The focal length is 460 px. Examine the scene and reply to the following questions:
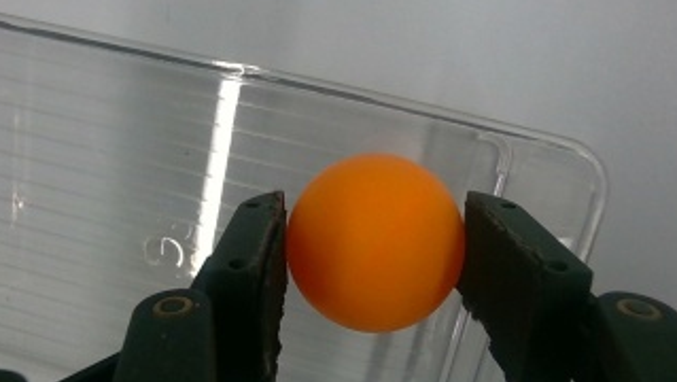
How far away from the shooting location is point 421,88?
173mm

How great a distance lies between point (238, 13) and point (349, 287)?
0.437 ft

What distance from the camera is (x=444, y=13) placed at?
0.548 feet

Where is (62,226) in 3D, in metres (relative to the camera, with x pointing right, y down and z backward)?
(-0.125, 0.016, -0.207)

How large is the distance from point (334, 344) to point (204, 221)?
77mm

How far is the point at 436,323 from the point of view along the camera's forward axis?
0.191 metres

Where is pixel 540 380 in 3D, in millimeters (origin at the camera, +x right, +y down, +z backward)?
(31, 30, -71)

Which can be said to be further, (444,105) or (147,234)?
(147,234)

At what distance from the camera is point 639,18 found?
6.24 inches

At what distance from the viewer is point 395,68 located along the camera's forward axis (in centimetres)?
17.3

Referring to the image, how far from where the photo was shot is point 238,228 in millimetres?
87

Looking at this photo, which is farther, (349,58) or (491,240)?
(349,58)

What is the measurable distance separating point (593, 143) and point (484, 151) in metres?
0.038

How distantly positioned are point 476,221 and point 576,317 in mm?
27

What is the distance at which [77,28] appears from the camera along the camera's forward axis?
18.9 cm

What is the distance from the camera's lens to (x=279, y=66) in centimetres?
17.9

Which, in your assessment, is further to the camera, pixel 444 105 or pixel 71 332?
pixel 71 332
